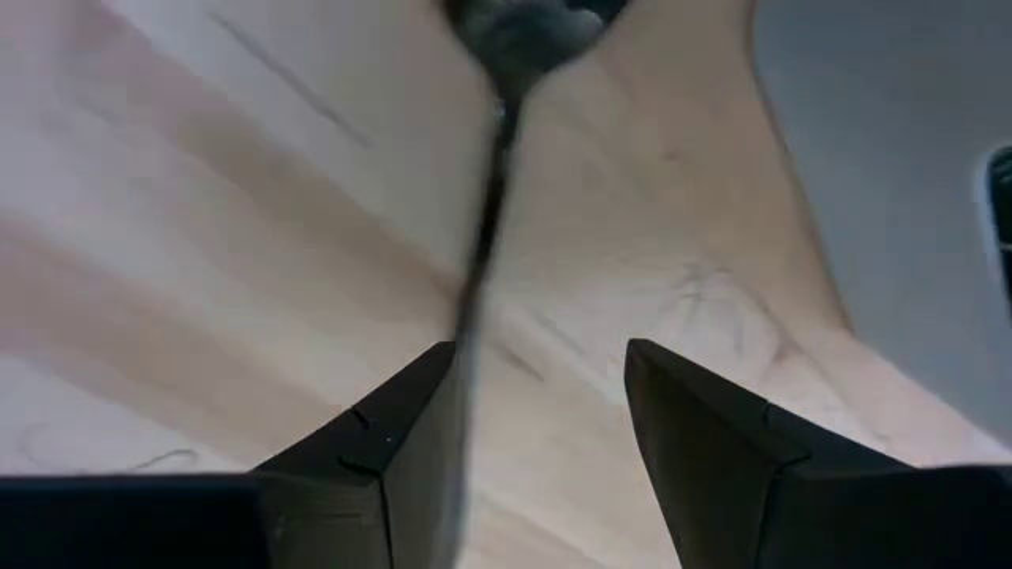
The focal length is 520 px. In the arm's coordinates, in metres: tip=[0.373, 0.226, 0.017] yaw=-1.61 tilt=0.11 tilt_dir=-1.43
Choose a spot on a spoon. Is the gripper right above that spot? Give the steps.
Spoon: at (486, 220)
Where the gripper would land: (535, 325)
Gap right in the picture ≈ -0.013 m
Gap up in the picture ≈ 0.028 m
Picture right, in the arm's axes = (cos(yaw), sin(yaw)) = (cos(-1.61), sin(-1.61)) = (-0.039, -0.999)
Picture up, in the arm's axes = (-sin(yaw), cos(yaw)) = (0.999, -0.039)
Move = gap right · picture right + gap up · picture up = -0.013 · (-0.039, -0.999) + 0.028 · (0.999, -0.039) = (0.028, 0.012) m
New position = tip + move = (0.373, 0.226) + (0.028, 0.012) = (0.401, 0.238) m
Distance to move = √(0.028² + 0.012²) = 0.030 m
Lined up (within 0.02 m)? 0.030 ≥ 0.02, so no
